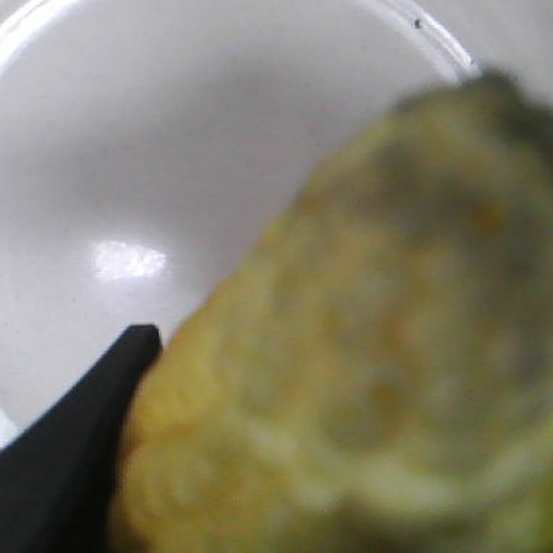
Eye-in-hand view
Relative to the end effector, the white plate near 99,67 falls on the left.
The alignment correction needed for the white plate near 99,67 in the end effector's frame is 41 millimetres to the left and 37 millimetres up.
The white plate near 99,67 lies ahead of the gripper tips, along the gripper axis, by 62 millimetres.
